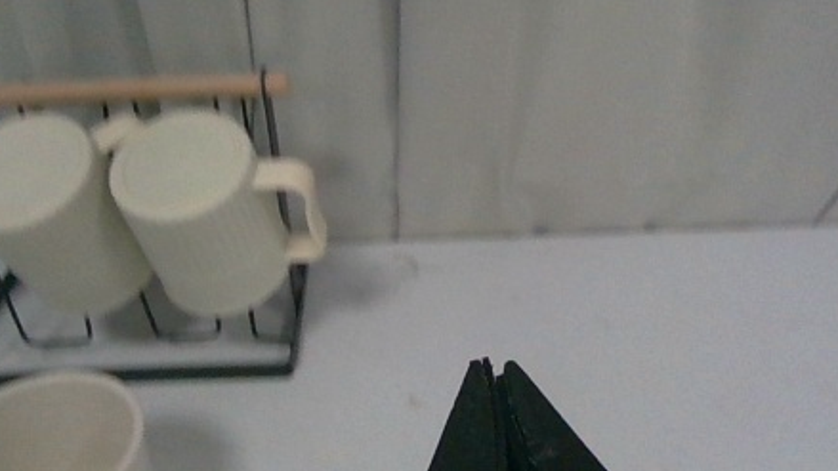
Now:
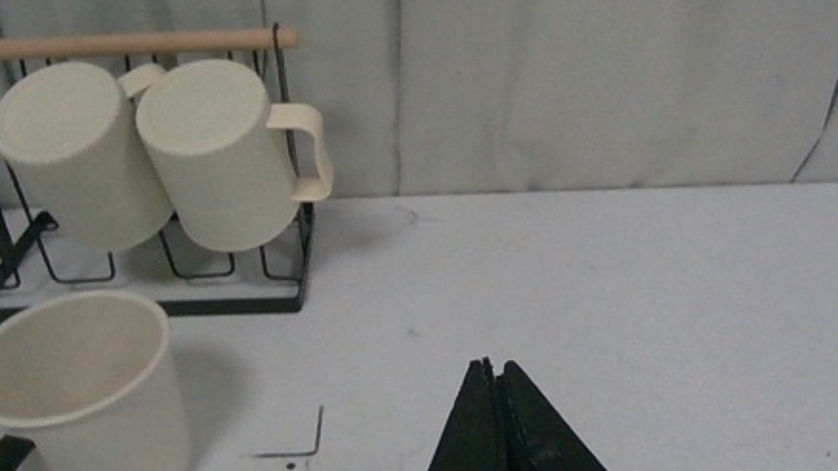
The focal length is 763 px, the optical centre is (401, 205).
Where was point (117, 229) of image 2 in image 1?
[92, 292]
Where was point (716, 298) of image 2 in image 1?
[742, 359]
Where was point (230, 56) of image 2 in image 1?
[215, 103]
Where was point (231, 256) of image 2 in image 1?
[217, 317]
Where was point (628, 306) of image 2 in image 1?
[647, 368]
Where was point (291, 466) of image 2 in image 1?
out of view
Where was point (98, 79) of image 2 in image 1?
[68, 136]
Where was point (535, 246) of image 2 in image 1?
[544, 299]
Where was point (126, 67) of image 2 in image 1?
[104, 115]
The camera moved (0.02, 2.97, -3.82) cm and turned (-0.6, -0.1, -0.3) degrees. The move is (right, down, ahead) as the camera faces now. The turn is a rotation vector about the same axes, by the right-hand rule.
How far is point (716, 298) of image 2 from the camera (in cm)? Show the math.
In image 1: (742, 359)
Lens distortion: small
With the camera's turn undone = (742, 359) rotated by (0.6, 0.1, 0.3) degrees = (742, 353)
Disparity in y = 353 - 298 = 55 px
Pixels from centre = 353 - 205 = 148 px
Depth = (focal length · move down - pixels from centre · move ahead) / disparity = (763 · 2.97 - 148 · (-3.82)) / 55 = (2266.11 - (-565.36)) / 55 = 2831.47 / 55 = 51.5 cm
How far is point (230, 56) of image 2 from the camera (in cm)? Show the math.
In image 1: (215, 103)
Lens distortion: small
With the camera's turn undone = (215, 103) rotated by (0.6, 0.1, 0.3) degrees = (217, 94)
Disparity in y = 94 - 56 = 38 px
Pixels from centre = 94 - 205 = -111 px
Depth = (focal length · move down - pixels from centre · move ahead) / disparity = (763 · 2.97 - (-111) · (-3.82)) / 38 = (2266.11 - 424.02) / 38 = 1842.09 / 38 = 48.5 cm
